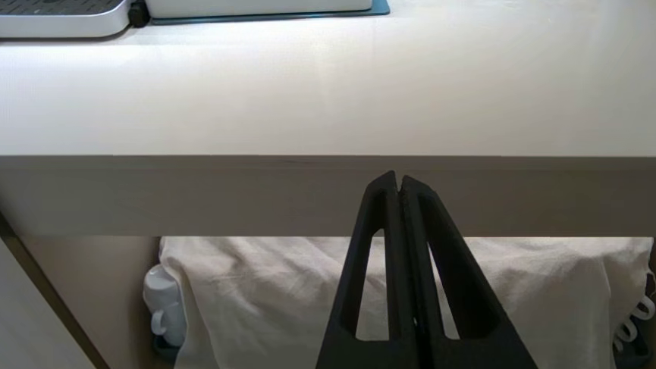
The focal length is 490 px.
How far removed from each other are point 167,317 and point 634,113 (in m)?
0.650

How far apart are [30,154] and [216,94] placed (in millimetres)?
164

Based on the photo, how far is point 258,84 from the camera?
502mm

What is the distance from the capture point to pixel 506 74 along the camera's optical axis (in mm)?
502

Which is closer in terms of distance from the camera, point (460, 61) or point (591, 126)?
point (591, 126)

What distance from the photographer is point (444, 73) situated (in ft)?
1.661

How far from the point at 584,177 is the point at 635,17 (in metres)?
0.333

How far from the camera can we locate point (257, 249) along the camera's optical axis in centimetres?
75.1

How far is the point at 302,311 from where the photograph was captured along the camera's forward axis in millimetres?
736

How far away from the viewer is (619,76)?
0.491 m

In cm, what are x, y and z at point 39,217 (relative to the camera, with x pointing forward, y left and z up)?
(48.2, 27.1, -3.2)

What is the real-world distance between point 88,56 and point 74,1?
0.338ft

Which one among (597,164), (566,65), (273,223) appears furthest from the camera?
(566,65)

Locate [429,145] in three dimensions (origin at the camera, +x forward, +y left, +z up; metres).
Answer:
(0.410, -0.083, 0.032)

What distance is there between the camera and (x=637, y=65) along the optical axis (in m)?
0.507

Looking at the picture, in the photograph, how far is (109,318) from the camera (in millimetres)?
682

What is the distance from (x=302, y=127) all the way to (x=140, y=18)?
31.6 centimetres

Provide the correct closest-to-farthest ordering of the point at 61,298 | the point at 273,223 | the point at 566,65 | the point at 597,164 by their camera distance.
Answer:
the point at 597,164, the point at 273,223, the point at 566,65, the point at 61,298

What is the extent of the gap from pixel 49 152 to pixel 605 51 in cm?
55.6

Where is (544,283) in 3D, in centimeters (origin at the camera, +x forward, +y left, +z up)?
(68.1, -30.4, -14.0)

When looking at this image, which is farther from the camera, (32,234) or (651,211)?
(32,234)

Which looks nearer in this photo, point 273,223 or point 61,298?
point 273,223

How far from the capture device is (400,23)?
608mm
